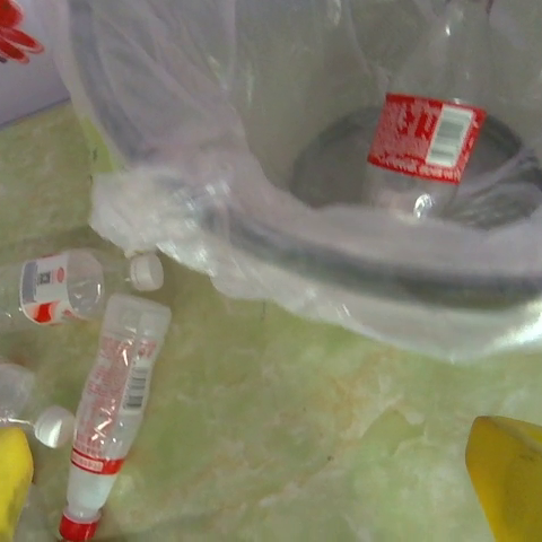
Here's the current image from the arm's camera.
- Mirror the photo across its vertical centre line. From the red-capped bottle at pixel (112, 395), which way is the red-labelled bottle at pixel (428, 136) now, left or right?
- left
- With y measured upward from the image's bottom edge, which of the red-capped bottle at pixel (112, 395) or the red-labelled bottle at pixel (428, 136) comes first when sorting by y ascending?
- the red-capped bottle
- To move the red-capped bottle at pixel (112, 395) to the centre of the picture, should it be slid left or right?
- right
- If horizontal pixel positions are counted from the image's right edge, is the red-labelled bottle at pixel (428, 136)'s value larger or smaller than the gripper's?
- smaller
